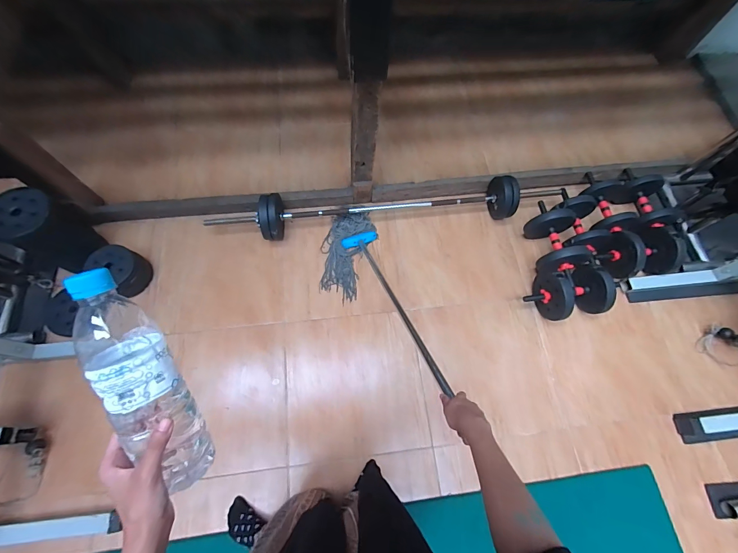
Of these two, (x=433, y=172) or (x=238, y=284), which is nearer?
(x=238, y=284)

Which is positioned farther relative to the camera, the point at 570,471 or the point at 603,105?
the point at 603,105

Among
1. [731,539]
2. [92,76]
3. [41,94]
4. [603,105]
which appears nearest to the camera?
[731,539]

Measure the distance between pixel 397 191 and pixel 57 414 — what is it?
4.966 ft

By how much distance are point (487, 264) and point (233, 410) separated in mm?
1122

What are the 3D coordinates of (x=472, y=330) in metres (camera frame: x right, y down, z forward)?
(0.390, 0.204, 1.247)

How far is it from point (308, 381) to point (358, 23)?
1077 mm

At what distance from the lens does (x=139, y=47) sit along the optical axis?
1.44 meters

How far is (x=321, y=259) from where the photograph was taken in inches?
54.05

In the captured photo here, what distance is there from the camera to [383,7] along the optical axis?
73.7 centimetres

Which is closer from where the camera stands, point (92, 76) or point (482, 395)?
point (482, 395)

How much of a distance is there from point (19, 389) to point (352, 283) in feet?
3.80

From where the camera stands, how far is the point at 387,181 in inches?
60.21

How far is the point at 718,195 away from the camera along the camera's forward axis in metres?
1.26

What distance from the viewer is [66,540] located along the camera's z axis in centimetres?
109.3

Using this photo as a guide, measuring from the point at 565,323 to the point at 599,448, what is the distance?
436 mm

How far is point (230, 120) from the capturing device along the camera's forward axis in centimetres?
153.8

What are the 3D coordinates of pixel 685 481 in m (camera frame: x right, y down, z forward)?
(1.042, 0.675, 1.093)

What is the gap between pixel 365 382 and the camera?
3.952 ft

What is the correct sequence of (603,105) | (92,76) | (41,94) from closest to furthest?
(41,94) < (92,76) < (603,105)

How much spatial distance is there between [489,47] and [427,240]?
4.098ft

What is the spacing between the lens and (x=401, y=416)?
1175 millimetres

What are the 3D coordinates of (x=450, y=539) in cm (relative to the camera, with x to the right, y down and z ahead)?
(25.1, 81.0, 101.9)
